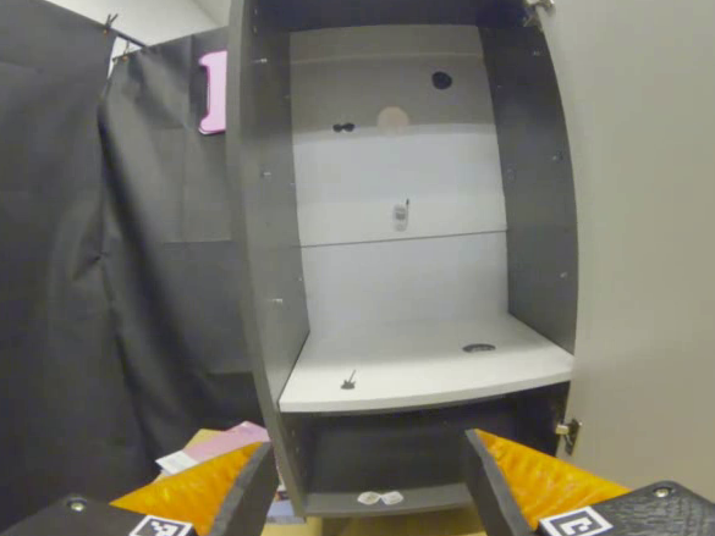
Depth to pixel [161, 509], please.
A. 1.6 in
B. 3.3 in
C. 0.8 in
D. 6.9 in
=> B. 3.3 in
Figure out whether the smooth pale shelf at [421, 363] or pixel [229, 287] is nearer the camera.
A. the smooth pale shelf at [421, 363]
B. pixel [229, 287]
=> A. the smooth pale shelf at [421, 363]
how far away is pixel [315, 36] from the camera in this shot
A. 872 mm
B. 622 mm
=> B. 622 mm
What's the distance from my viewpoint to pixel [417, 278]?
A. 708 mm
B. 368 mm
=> A. 708 mm
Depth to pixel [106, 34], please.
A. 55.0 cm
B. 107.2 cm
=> B. 107.2 cm
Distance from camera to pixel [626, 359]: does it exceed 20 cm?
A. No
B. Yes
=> B. Yes
